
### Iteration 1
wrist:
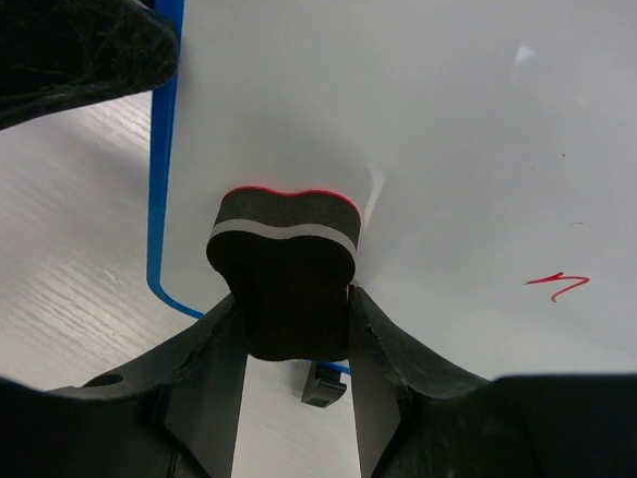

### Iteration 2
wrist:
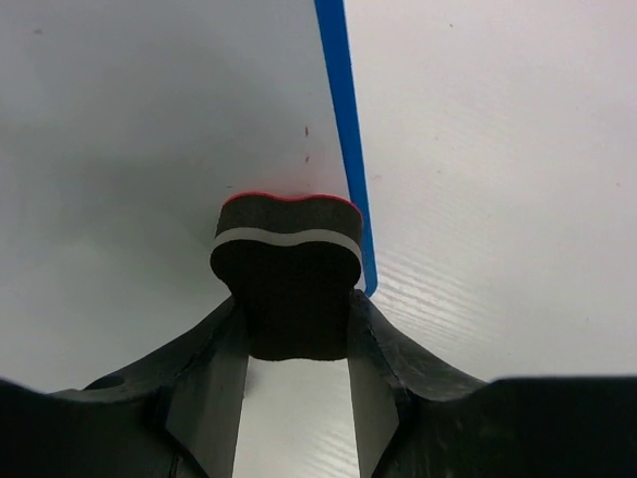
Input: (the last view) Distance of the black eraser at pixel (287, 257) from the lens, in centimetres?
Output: 12cm
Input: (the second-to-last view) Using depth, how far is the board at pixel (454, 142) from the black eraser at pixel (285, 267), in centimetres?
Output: 6cm
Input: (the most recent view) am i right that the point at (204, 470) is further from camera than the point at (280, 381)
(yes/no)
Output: no
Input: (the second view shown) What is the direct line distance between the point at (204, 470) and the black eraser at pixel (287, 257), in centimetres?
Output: 5cm
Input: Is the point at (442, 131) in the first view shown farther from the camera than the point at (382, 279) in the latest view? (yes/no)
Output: no
